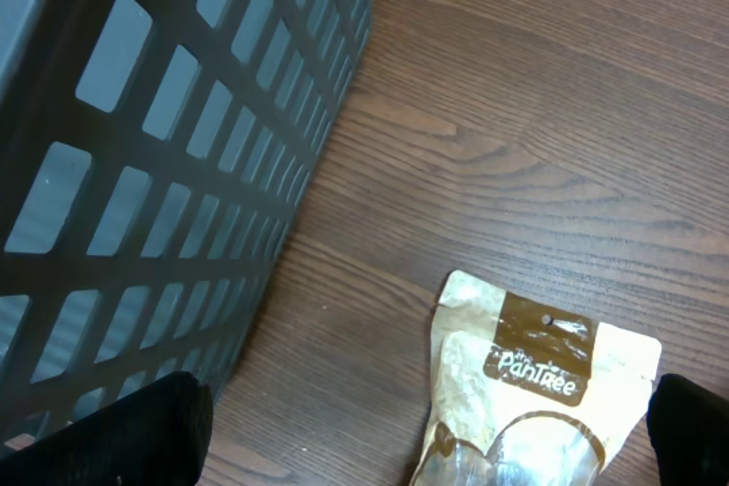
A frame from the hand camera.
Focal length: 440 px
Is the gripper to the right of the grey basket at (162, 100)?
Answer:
Yes.
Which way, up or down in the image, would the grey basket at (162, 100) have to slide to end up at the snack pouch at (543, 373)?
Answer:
down
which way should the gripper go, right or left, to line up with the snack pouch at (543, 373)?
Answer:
right
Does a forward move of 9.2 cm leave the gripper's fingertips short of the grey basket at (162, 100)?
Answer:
No.
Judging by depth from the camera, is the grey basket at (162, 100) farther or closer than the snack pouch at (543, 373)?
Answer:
closer
